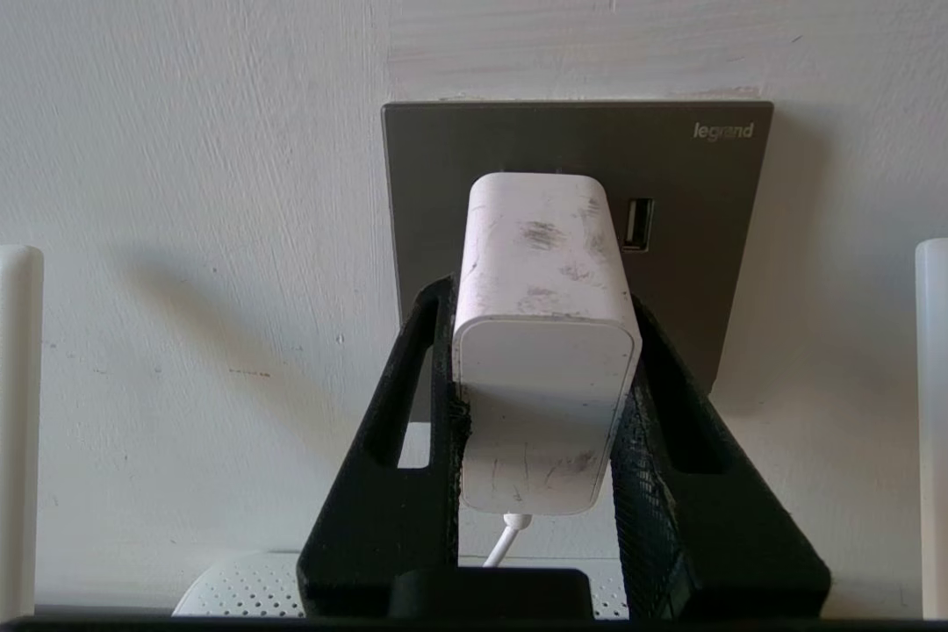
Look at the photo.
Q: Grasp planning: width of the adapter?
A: Just about 2.9 cm.
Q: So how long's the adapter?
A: It comes to about 6.9 cm.
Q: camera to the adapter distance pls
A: The camera is 8.9 cm from the adapter.
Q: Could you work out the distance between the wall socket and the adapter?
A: 6.4 cm
